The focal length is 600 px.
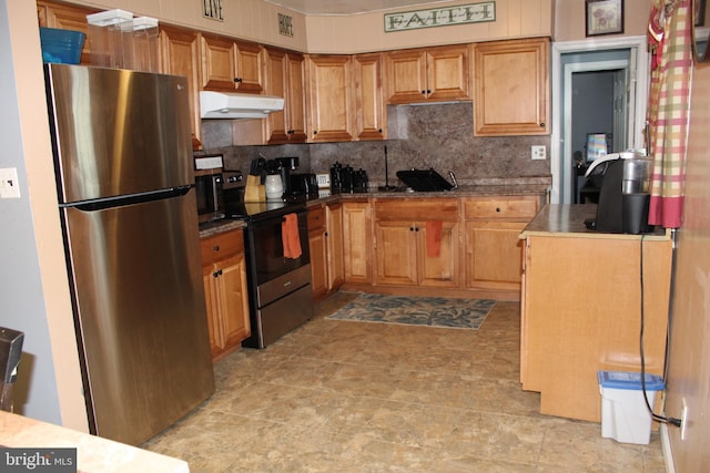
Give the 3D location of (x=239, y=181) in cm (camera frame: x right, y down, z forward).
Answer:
(-87, -41, 446)

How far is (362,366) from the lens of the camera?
3486mm

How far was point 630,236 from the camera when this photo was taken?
2506 millimetres

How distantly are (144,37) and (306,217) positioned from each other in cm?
177

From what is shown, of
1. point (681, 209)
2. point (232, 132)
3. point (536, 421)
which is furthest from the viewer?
point (232, 132)

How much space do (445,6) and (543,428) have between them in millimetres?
3348

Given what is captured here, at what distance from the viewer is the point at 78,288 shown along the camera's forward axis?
7.59 feet

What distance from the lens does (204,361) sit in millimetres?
3006

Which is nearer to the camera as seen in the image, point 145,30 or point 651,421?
point 651,421

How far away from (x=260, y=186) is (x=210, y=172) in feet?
1.27

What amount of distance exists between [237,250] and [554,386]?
1.94 metres

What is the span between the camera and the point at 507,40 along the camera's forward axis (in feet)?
15.1

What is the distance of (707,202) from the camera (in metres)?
1.81

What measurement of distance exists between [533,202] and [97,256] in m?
3.15

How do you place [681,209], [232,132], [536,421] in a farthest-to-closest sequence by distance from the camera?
[232,132], [536,421], [681,209]

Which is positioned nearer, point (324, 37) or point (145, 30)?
point (145, 30)

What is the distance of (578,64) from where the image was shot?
212 inches

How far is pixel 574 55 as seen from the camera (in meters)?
5.41

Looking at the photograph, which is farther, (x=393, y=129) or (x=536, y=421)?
(x=393, y=129)

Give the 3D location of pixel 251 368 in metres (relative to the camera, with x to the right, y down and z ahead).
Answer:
(-0.61, 0.78, 3.52)

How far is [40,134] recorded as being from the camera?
218 centimetres

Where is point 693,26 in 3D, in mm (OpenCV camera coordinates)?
(1058, -658, 1864)

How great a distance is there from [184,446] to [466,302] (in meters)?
2.65
